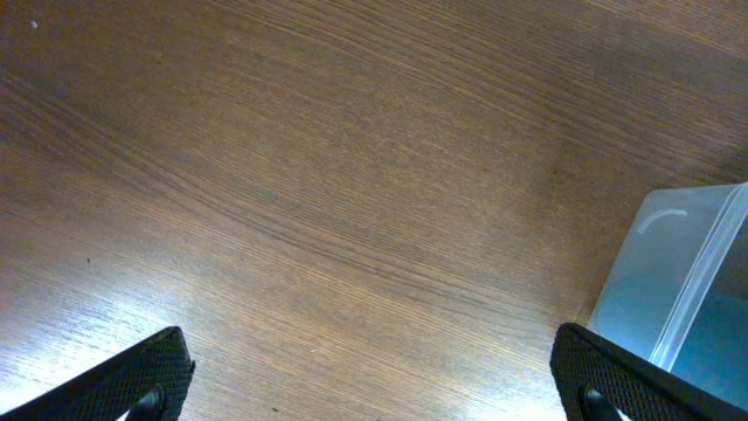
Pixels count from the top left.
[request] to reach the container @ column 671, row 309 do the jaws go right? Format: JSON
[reply] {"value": true}
[request] Measured only along the gripper's pointing direction, how far away from the fingertips is the container, in millimeters? Format: JSON
[reply] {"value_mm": 93}
